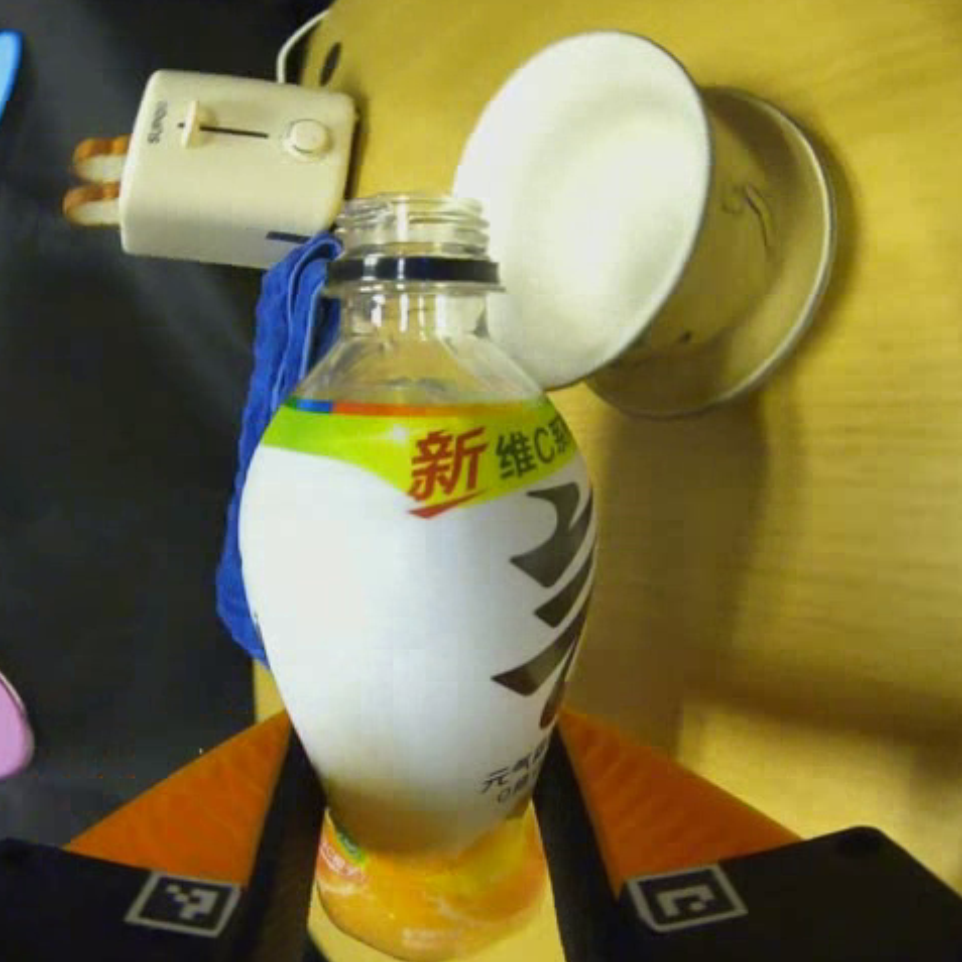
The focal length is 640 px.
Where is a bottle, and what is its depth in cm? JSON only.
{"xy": [420, 493], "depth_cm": 8.3}
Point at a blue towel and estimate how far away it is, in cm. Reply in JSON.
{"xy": [295, 315], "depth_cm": 43.8}
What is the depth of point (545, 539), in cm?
8.7
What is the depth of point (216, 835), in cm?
8.2
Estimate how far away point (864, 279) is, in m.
0.108
